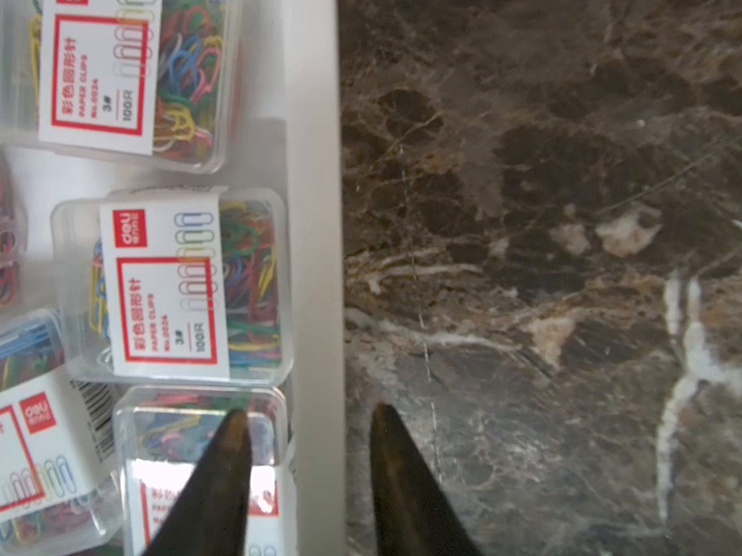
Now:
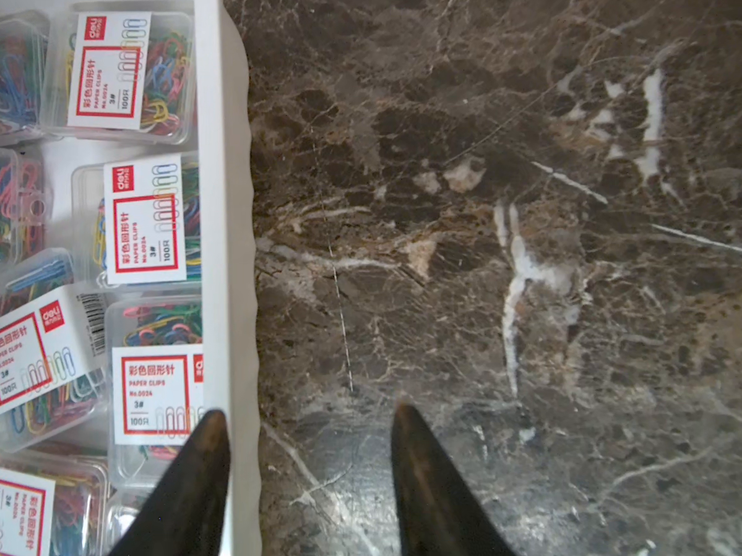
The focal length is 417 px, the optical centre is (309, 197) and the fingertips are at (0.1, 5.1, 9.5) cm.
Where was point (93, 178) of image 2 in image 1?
[85, 216]
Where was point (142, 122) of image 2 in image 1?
[154, 141]
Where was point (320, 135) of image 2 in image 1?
[414, 159]
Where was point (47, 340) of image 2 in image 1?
[34, 444]
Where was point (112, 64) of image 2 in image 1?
[104, 47]
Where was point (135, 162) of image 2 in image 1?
[147, 203]
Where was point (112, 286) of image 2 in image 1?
[121, 375]
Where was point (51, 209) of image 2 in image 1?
[25, 240]
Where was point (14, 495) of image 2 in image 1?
out of view
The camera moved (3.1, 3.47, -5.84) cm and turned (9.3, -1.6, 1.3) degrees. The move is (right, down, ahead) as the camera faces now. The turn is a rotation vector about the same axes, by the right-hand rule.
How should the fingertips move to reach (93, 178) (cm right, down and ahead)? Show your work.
Match in image 1: (85, 216)
Lens distortion: small
Corrected for the turn = (85, 216) rotated by (-9.3, 1.6, -1.3) degrees = (96, 289)
Disparity in y = 289 − 178 = 111 px
Pixels from centre = 289 − 197 = 92 px
Depth = (focal length × move down − pixels from centre × move ahead) ÷ disparity = (417 × 3.47 − 92 × (-5.84)) ÷ 111 = (1446.99 − (-537.28)) ÷ 111 = 1984.27 ÷ 111 = 17.9 cm
Right of the camera = (x − centre x) × depth ÷ focal length = (93 − 309) × 17.9 ÷ 417 = -9.3 cm
Down from the camera = (y − centre y) × depth ÷ focal length = (178 − 197) × 17.9 ÷ 417 = -0.8 cm
Offset = (right, down, depth) − fingertips = (-9.3, -0.8, 17.9) − (0.1, 5.1, 9.5) = (-9.4, -5.9, 8.4) cm
Between the fingers? no
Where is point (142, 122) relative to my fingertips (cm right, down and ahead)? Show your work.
Match in image 1: (154, 141)
Lens distortion: small
Corrected for the turn = (154, 141) rotated by (-9.3, 1.6, -1.3) degrees = (168, 213)
Disparity in y = 213 − 122 = 91 px
Pixels from centre = 213 − 197 = 16 px
Depth = (focal length × move down − pixels from centre × move ahead) ÷ disparity = (417 × 3.47 − 16 × (-5.84)) ÷ 91 = (1446.99 − (-93.44)) ÷ 91 = 1540.43 ÷ 91 = 16.9 cm
Right of the camera = (x − centre x) × depth ÷ focal length = (142 − 309) × 16.9 ÷ 417 = -6.8 cm
Down from the camera = (y − centre y) × depth ÷ focal length = (122 − 197) × 16.9 ÷ 417 = -3.0 cm
Offset = (right, down, depth) − fingertips = (-6.8, -3.0, 16.9) − (0.1, 5.1, 9.5) = (-6.9, -8.1, 7.4) cm
Between the fingers? no
